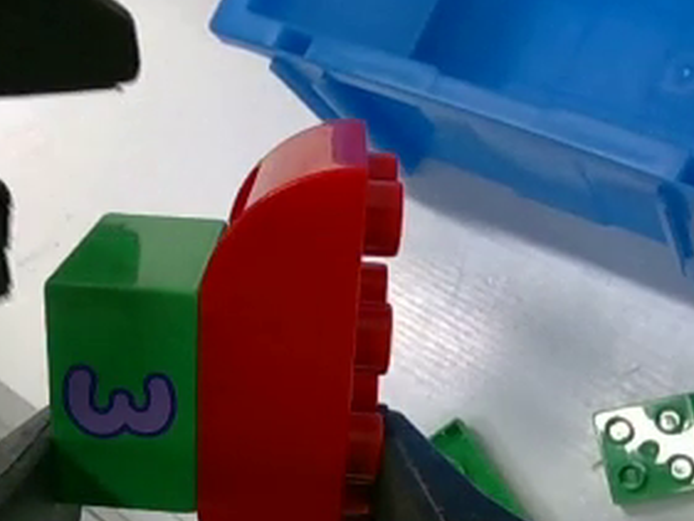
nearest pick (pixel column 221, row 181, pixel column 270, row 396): Pixel column 270, row 396.
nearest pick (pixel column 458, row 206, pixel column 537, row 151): Pixel column 537, row 151.
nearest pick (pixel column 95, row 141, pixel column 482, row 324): Pixel column 482, row 324.
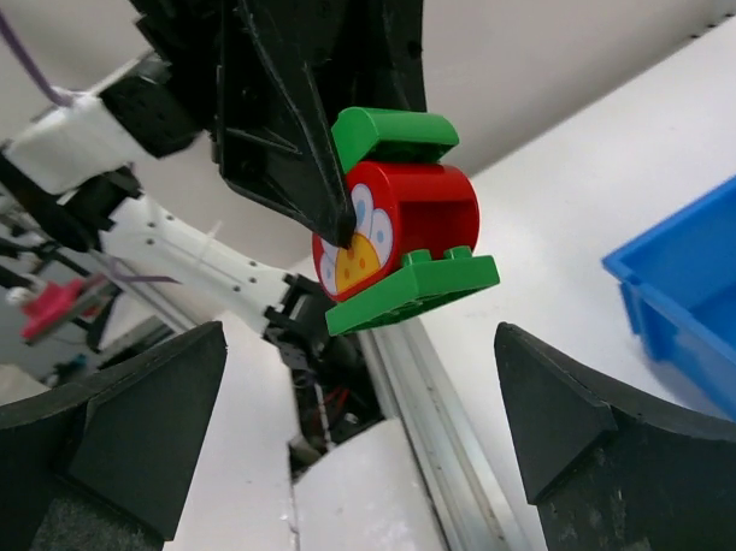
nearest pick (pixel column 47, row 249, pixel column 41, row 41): Pixel column 41, row 41.
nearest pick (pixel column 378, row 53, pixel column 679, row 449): Pixel column 679, row 449.
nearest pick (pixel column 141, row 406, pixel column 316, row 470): Pixel column 141, row 406.
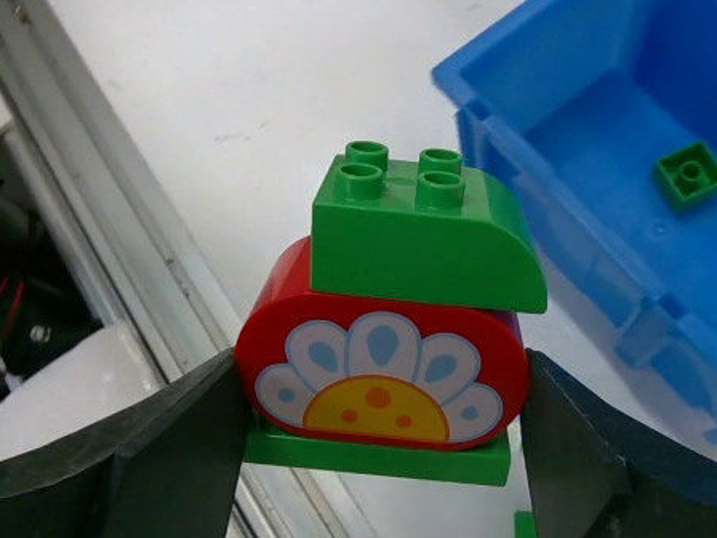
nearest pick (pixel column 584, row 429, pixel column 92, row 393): Pixel column 584, row 429.
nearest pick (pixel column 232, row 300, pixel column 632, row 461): Pixel column 632, row 461.
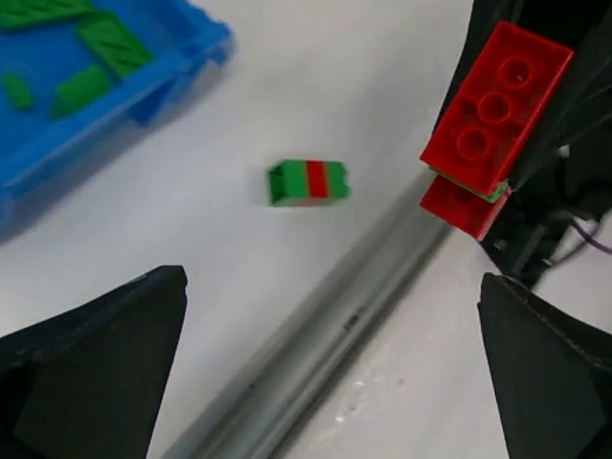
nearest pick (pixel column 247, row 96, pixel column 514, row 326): Pixel column 514, row 326.
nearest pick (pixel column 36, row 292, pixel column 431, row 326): Pixel column 36, row 292.
